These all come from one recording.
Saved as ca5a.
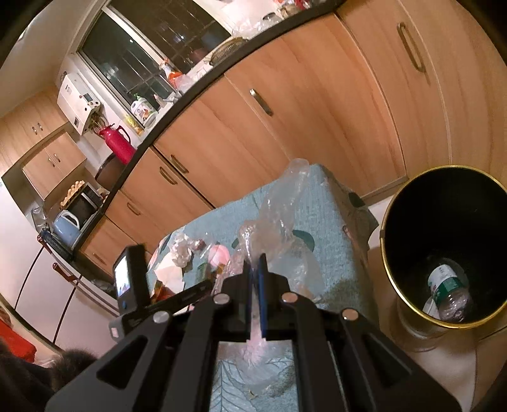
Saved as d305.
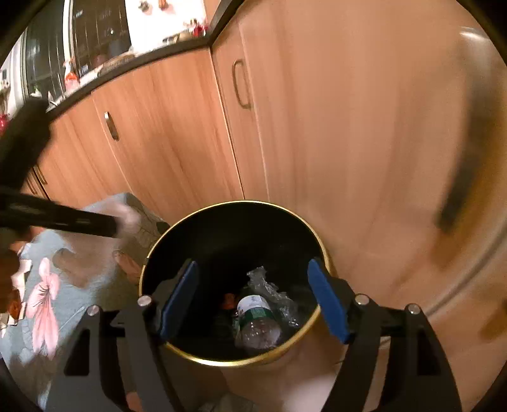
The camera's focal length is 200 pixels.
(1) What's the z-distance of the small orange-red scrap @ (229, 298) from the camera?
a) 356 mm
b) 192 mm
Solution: a
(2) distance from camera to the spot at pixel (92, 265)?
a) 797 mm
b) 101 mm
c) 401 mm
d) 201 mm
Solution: d
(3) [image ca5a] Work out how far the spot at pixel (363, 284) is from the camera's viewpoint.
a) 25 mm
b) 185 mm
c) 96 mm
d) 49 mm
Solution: b
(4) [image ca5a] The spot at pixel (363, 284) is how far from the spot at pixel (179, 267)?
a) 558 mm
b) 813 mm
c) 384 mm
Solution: c
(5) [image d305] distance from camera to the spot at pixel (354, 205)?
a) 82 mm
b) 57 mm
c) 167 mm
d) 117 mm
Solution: c
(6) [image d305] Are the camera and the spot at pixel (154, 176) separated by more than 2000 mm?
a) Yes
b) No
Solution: b
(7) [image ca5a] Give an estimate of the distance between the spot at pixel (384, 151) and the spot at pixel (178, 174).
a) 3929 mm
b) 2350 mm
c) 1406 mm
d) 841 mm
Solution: d
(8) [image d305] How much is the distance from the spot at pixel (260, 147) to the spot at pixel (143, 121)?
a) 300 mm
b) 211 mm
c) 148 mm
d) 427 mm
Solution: d
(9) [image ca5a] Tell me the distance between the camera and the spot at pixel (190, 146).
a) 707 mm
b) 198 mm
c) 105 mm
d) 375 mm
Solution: a
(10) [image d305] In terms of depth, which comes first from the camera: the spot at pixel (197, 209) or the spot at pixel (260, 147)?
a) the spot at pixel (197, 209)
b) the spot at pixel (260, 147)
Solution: b
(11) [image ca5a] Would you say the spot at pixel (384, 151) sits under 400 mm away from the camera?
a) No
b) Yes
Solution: a
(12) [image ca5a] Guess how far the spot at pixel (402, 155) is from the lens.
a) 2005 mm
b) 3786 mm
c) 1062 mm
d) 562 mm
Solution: d
